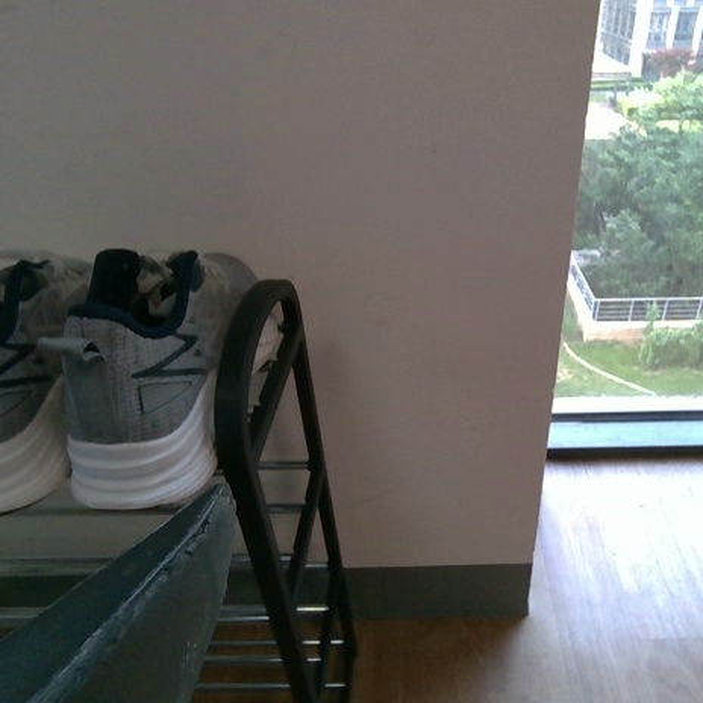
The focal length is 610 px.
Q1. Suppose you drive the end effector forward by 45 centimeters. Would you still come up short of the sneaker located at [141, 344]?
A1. no

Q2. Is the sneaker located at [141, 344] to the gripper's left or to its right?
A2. Going by the photo, left.

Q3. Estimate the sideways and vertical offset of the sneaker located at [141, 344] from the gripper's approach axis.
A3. Go 15.6 centimeters to the left and 6.9 centimeters down.

